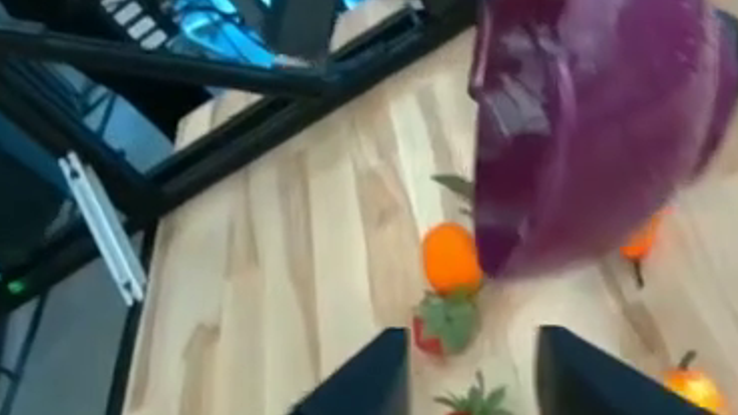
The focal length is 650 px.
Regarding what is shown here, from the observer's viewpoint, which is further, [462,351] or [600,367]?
[462,351]

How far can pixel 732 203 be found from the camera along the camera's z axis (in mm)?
329

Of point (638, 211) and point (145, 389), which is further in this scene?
point (145, 389)

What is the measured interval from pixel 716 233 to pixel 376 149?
29.6 centimetres

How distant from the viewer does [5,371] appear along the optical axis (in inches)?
101.04

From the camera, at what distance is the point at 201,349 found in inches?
20.10

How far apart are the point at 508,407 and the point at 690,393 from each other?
0.10 meters

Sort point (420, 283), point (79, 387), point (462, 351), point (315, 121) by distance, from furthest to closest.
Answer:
point (79, 387)
point (315, 121)
point (420, 283)
point (462, 351)

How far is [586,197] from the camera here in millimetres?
184

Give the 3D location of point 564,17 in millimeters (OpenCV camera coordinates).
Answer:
(51, -50, 171)

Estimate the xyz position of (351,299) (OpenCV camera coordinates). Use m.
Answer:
(-0.011, 0.063, 0.449)

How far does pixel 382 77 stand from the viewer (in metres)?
0.62

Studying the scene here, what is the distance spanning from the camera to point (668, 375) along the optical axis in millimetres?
267

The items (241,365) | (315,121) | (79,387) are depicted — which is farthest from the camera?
(79,387)

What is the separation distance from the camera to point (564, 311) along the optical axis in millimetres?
346

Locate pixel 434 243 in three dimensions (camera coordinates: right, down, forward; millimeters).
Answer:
(38, 21, 375)

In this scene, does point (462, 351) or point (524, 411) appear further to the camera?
point (462, 351)

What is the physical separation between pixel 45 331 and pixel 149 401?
92.52 inches

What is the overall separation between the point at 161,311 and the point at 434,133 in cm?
28.0

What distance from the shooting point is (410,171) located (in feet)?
1.66

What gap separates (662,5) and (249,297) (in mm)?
405

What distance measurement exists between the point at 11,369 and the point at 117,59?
239.9cm

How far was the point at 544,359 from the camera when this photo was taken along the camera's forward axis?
0.10 m
